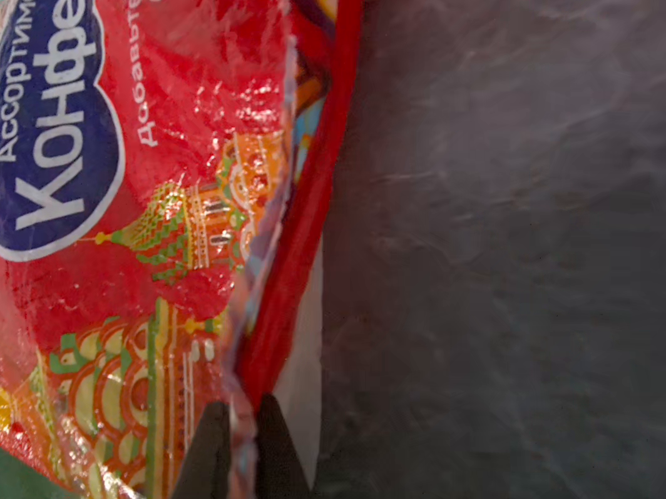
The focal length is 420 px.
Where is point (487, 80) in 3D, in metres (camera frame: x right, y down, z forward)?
(0.031, -0.033, 0.093)

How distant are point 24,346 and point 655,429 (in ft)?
0.43

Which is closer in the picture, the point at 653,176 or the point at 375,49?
the point at 653,176

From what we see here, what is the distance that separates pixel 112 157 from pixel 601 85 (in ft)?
0.35

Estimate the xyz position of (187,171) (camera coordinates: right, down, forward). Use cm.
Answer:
(-3.5, -1.8, 9.6)

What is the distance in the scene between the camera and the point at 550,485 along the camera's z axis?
0.09 meters

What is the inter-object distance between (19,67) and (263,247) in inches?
4.24

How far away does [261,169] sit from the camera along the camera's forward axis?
91 mm

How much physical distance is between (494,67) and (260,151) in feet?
0.17

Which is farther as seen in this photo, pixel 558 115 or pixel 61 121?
pixel 61 121

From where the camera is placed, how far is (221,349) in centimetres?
8.8

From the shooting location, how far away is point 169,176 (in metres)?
0.10

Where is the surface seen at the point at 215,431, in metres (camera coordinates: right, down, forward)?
(-0.024, 0.033, 0.084)

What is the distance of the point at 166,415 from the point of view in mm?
91

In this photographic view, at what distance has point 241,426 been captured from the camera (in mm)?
81

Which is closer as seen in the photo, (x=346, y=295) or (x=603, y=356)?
(x=603, y=356)

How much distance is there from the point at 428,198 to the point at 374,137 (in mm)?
20

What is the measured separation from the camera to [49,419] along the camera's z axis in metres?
0.10

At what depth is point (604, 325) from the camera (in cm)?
8.2

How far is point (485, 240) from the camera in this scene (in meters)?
0.09

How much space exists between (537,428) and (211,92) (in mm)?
89
